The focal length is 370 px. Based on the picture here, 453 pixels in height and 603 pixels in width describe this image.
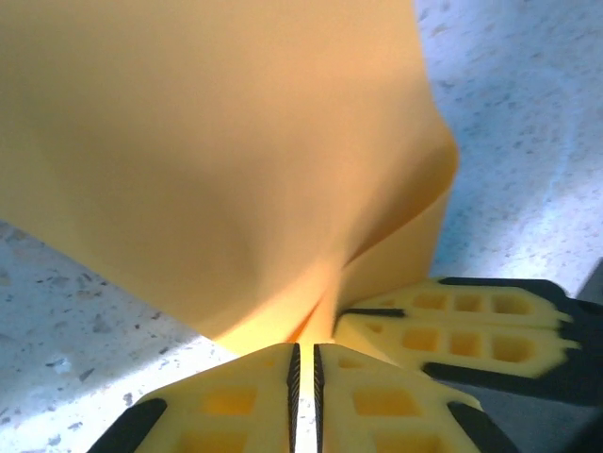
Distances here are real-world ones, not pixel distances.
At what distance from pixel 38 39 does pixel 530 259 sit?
0.762 feet

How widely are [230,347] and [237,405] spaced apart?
3.6cm

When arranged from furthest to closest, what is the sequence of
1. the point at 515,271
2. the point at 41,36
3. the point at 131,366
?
the point at 515,271, the point at 131,366, the point at 41,36

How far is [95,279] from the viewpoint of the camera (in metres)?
0.078

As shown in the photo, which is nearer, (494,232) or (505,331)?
(505,331)

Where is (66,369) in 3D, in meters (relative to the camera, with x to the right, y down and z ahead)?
(-0.053, 0.032, 0.082)

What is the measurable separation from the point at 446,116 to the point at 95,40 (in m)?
0.103

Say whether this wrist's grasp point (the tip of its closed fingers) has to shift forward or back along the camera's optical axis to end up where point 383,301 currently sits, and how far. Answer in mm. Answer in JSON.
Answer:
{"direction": "forward", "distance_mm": 34}

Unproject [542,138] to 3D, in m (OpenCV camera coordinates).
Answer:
(0.108, -0.039, 0.164)

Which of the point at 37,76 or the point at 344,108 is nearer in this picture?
the point at 37,76

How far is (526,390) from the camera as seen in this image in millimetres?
84

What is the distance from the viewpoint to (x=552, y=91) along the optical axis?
15.4 centimetres

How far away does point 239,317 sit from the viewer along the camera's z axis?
104 millimetres

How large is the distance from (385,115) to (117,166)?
2.89 inches

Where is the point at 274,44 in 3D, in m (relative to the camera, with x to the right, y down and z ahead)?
(-0.006, -0.040, 0.081)

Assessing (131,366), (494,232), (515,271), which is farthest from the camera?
(515,271)

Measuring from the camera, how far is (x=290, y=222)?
0.335ft

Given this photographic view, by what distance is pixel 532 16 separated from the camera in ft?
0.422

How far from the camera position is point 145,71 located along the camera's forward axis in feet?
0.228

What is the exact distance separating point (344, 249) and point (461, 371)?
0.155 feet

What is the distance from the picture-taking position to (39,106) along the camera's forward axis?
0.063m

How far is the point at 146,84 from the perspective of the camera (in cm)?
7.0

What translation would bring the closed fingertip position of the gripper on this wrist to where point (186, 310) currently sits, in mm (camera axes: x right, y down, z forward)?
(-31, -13, 1)

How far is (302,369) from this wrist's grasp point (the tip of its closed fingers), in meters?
0.038

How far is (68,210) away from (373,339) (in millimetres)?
86

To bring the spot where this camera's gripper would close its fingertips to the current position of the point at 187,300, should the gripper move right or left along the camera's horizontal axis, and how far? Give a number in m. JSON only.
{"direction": "left", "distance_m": 0.030}
